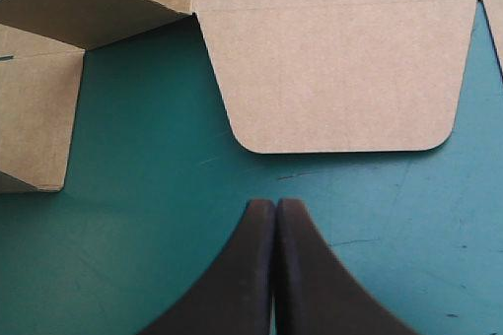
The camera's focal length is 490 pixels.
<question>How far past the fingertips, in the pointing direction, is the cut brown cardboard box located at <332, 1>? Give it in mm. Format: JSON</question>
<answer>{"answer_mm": 227}</answer>
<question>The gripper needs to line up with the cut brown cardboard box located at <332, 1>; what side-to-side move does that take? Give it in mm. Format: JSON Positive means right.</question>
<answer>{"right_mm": 41}</answer>
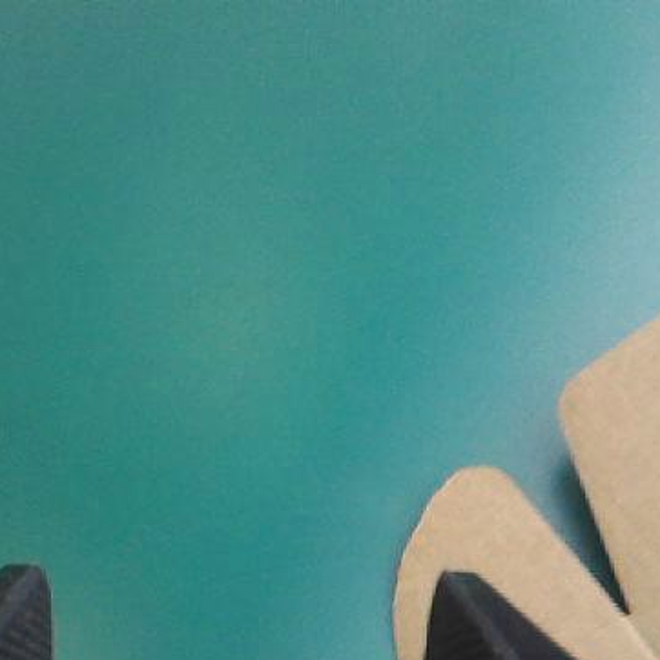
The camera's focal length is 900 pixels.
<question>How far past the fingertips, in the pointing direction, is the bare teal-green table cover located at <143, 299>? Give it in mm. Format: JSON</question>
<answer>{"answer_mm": 374}</answer>
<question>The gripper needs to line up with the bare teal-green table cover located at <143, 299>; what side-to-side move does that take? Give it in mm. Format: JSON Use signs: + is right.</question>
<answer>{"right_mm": -49}</answer>
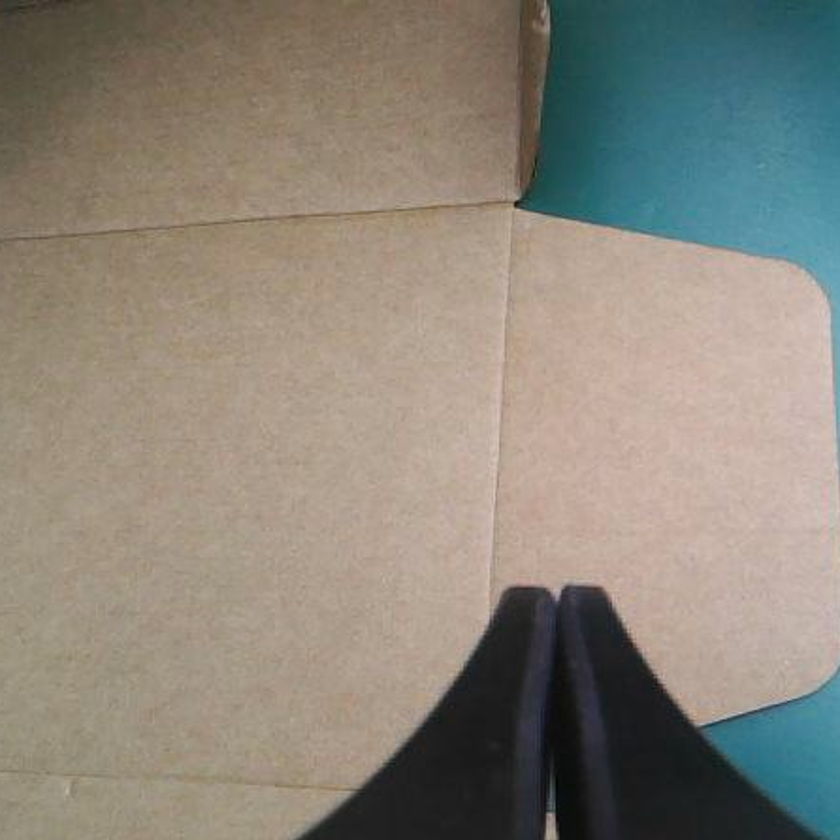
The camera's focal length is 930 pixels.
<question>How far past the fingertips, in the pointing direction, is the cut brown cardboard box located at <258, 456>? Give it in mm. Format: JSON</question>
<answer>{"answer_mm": 167}</answer>
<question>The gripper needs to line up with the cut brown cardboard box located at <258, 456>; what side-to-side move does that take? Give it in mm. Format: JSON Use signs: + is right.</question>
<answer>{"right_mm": -92}</answer>
